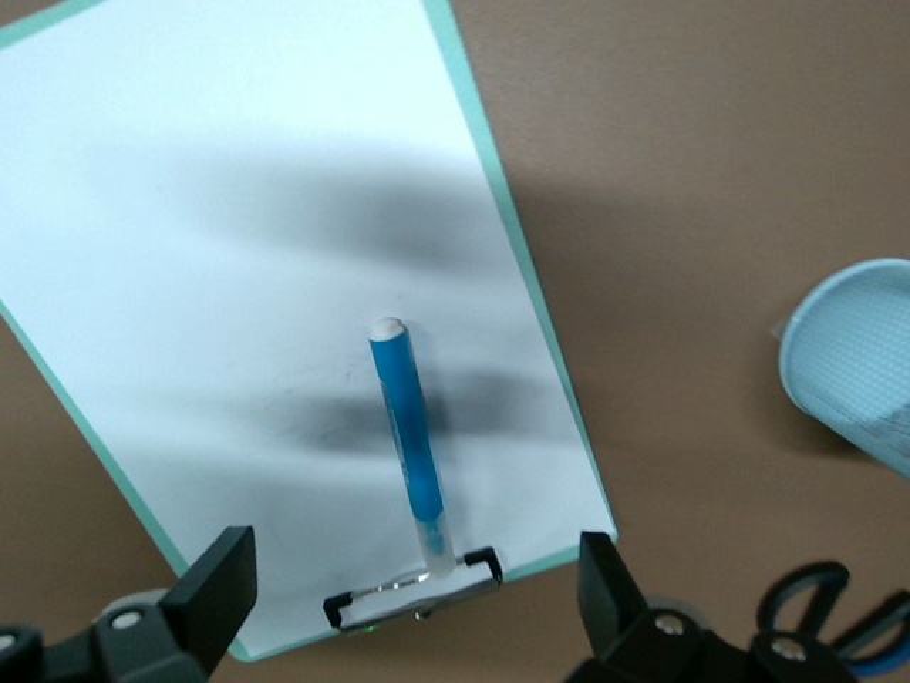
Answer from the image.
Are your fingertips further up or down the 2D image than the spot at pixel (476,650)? up
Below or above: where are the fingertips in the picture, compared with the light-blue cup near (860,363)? below
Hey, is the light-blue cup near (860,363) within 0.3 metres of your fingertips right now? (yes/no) yes
